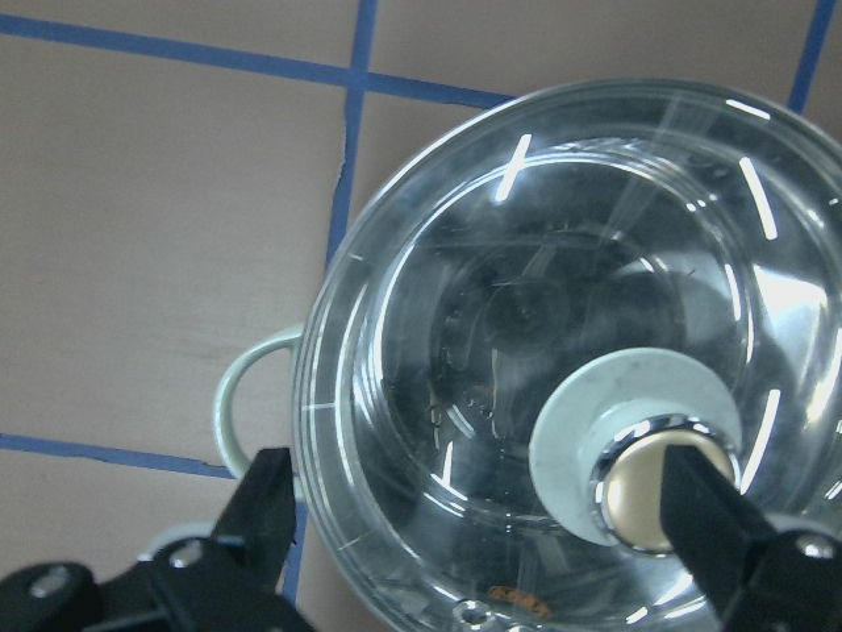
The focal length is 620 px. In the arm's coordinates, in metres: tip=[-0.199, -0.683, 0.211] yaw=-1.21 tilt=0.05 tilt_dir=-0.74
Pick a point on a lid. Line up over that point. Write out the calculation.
Lid: pixel (588, 223)
Spot straight below the gripper: (448, 329)
Offset right in the image ≈ 0.070 m
Offset up in the image ≈ 0.054 m
Image right, in the arm's axes = (cos(yaw), sin(yaw)) = (cos(-1.21), sin(-1.21)) = (0.353, -0.936)
Image up, in the arm's axes = (-sin(yaw), cos(yaw)) = (0.936, 0.353)
Move = offset right × image right + offset up × image up = 0.070 × (0.353, -0.936) + 0.054 × (0.936, 0.353) = (0.075, -0.046) m
Target = tip + move = (-0.199, -0.683) + (0.075, -0.046) = (-0.124, -0.729) m
Distance to move = √(0.075² + (-0.046)²) = 0.088 m
Lined up to begin with (within 0.02 m)? 0.088 ≥ 0.02, so no
